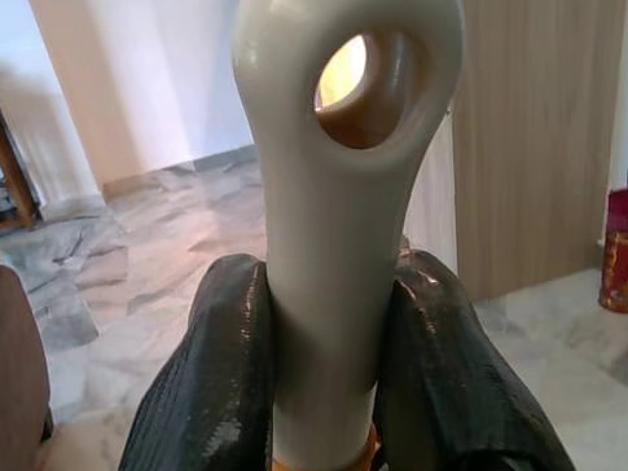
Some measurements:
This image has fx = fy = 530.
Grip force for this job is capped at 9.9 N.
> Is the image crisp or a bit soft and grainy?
A bit soft and grainy
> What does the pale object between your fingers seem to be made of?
Plastic
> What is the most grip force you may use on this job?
I may use at most 9.9 N of grip force.
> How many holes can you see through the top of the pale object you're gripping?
One
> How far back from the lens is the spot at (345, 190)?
The camera is separated from the spot at (345, 190) by 68 mm.
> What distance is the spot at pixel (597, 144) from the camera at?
In camera coordinates, the spot at pixel (597, 144) has a depth of 1333 mm.
